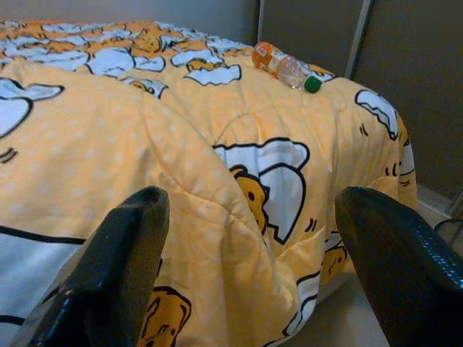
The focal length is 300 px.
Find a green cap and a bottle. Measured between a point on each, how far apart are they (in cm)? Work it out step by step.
Green cap: pixel (312, 83), depth ≈ 57.4 cm
Bottle: pixel (269, 59), depth ≈ 63.0 cm
Offset across the image ≈ 10.3 cm
Depth offset = 63.0 − 57.4 = 5.6 cm
Distance = √(offset across the image² + depth offset²) = √(10.3² + 5.6²) = 11.7 cm
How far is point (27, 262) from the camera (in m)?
0.259
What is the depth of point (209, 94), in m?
0.518
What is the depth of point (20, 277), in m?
0.255
